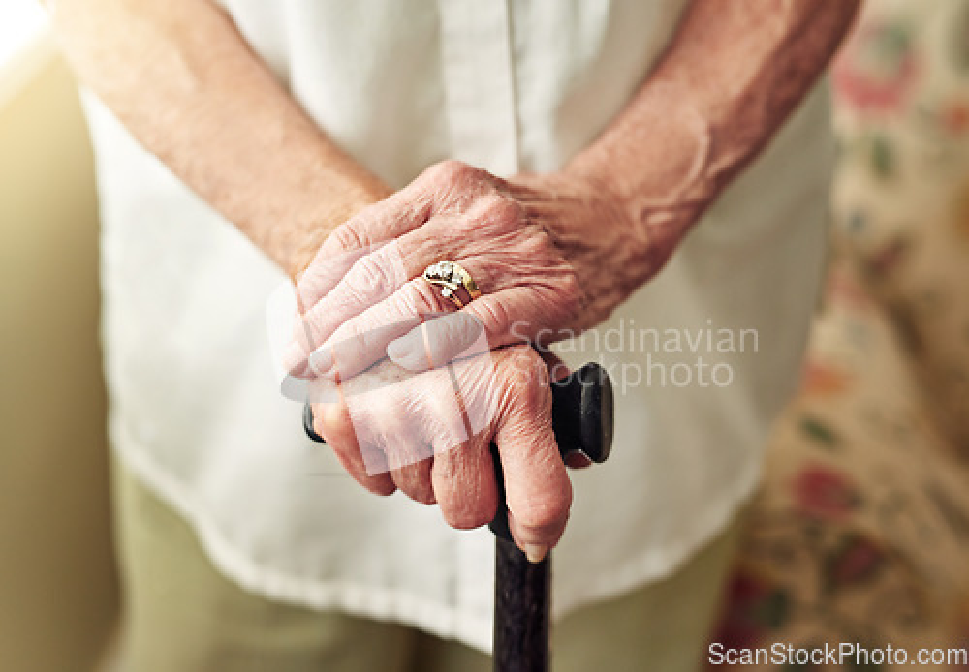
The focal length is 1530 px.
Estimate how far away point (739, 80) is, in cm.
73.2
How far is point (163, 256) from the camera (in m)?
0.81
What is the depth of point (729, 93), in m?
0.73
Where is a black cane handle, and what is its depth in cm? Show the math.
Pixel: (566, 425)
Endpoints: (314, 440), (609, 413)
Span in the image = sqrt((609 - 314)^2 + (440 - 413)^2) = 296 px
Physical span: about 10.5 cm
Distance from the camera = focal length * physical span / span in the image = 1530 * 10.5 / 296 = 54.3 cm
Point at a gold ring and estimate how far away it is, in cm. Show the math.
Pixel: (452, 281)
Endpoints: (429, 266), (477, 297)
Span in the image = sqrt((477 - 429)^2 + (297 - 266)^2) = 57 px
Physical span: about 2.1 cm
Distance from the camera = focal length * physical span / span in the image = 1530 * 2.1 / 57 = 56.4 cm
